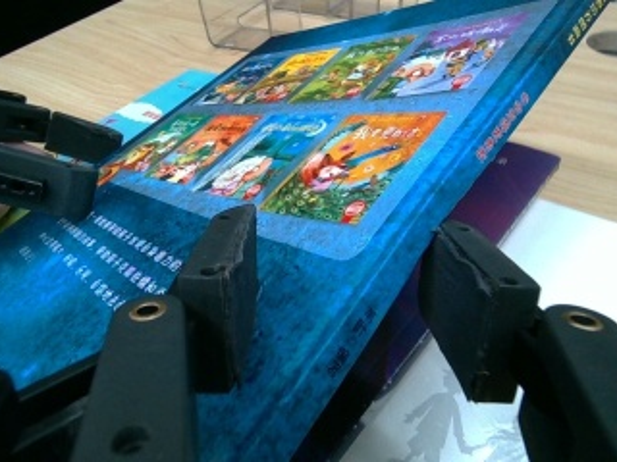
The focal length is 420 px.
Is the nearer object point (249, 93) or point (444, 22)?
point (444, 22)

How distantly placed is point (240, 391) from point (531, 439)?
0.05 meters

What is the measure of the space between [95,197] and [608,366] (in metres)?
0.21

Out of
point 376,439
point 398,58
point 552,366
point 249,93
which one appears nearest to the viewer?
point 552,366

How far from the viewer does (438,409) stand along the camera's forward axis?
0.13 meters

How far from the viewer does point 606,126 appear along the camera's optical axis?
0.28 metres

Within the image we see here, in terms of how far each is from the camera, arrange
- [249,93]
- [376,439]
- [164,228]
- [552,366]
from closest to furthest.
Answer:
[552,366]
[376,439]
[164,228]
[249,93]

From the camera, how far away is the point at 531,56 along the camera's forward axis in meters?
0.13

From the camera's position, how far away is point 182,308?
6.8 centimetres

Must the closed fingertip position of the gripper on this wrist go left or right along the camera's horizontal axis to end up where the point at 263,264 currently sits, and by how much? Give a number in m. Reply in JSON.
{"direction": "left", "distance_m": 0.019}

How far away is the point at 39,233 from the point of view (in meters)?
0.20

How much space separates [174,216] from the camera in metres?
0.16

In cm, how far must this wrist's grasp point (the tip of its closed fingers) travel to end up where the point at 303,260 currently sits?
1.6

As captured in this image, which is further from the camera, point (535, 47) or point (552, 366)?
point (535, 47)

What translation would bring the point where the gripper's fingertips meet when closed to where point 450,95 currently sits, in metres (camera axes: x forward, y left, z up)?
(0.020, -0.037, 0.049)

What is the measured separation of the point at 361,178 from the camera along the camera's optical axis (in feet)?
0.38

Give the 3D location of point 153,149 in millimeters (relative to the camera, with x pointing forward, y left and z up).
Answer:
(223, 83, 44)

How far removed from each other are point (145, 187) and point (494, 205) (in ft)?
0.50

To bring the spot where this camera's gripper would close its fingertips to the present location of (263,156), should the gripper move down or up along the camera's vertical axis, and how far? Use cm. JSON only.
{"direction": "up", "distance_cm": 3.6}

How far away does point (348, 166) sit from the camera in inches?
5.04

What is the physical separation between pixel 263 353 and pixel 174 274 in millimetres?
52

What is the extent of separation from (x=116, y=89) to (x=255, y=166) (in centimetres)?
28.6

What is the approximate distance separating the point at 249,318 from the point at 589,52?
0.39 meters

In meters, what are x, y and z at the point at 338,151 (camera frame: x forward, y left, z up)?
(0.142, -0.010, 0.027)

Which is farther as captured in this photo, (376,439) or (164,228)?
(164,228)

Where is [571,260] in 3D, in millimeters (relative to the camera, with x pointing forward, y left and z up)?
(166, -105, -12)

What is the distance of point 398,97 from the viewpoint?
15.5cm
